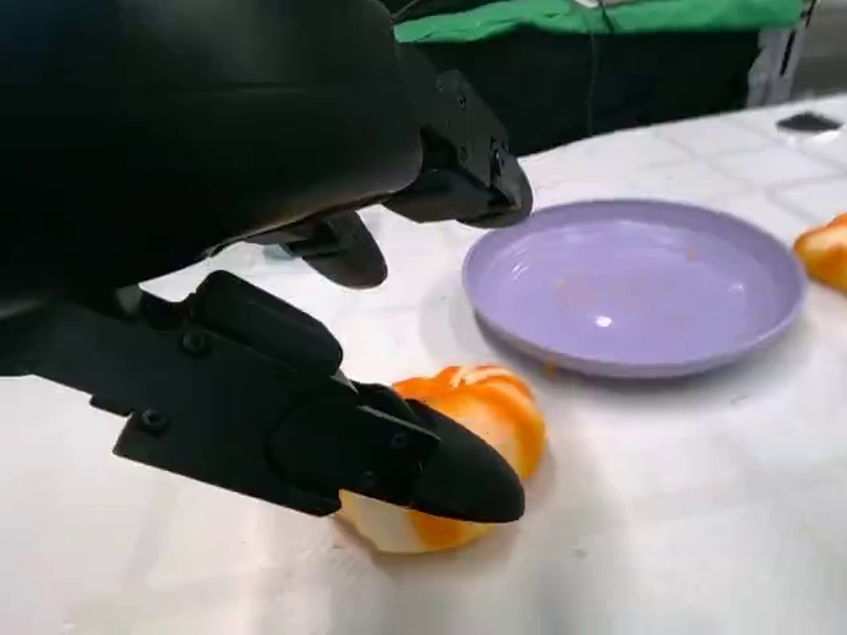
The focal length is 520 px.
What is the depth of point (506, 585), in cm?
19.6
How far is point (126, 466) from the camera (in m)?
0.27
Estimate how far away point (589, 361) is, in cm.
26.0
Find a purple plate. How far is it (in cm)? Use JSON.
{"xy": [604, 287], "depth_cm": 35.1}
